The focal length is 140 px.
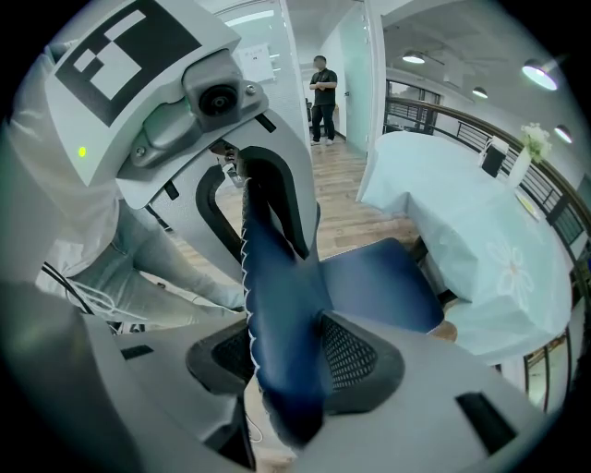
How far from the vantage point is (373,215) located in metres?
1.164

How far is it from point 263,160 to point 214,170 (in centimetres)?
3.7

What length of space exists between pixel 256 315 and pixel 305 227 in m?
0.079

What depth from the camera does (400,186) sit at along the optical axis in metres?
0.234

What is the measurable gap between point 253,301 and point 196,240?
0.226 ft

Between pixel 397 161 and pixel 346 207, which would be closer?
pixel 397 161

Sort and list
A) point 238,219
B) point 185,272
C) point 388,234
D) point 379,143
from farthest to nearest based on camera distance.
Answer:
point 238,219, point 388,234, point 185,272, point 379,143

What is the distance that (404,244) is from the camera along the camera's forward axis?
937 mm

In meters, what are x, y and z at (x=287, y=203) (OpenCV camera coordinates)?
(-0.007, -0.031, 0.110)

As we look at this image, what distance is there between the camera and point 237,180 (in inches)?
71.76

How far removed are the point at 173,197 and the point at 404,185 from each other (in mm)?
349

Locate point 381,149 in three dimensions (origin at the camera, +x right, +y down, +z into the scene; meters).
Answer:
(0.261, -0.283, 0.337)

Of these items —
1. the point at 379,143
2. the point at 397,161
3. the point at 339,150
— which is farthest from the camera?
the point at 339,150

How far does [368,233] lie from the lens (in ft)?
3.462

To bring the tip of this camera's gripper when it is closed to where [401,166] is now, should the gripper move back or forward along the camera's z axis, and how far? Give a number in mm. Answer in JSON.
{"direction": "forward", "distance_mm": 152}

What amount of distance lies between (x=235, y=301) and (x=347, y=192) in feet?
4.787

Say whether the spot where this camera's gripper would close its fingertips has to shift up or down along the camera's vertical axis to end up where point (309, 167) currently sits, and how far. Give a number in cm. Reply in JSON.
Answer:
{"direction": "up", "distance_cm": 11.5}

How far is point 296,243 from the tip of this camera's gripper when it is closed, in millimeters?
54

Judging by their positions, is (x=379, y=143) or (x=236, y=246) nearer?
(x=236, y=246)

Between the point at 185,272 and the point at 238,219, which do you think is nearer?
the point at 185,272

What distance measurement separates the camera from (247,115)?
79 mm

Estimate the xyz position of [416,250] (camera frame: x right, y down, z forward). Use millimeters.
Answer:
(528, 38, 495)

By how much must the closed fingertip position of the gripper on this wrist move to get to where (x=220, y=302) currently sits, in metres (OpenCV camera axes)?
(-0.412, 0.281, 0.571)

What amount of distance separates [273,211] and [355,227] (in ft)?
3.664

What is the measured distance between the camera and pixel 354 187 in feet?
4.808

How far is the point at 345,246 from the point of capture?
102.1 centimetres

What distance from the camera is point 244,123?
0.082m
